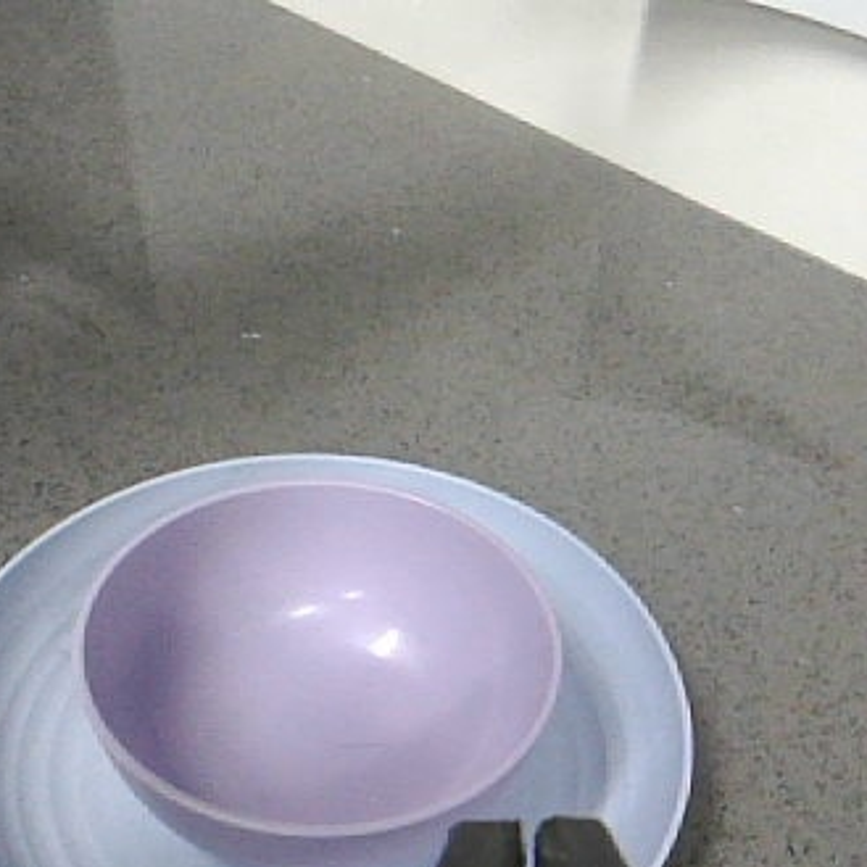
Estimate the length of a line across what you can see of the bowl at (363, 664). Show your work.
Real span ≈ 13.0 cm
Edge pixels: (88, 698), (558, 641)
Span in the image = √((558 − 88)² + (698 − 641)²) = 473 px
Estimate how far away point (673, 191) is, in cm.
71.4
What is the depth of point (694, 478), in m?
0.539
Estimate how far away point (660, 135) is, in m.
0.703
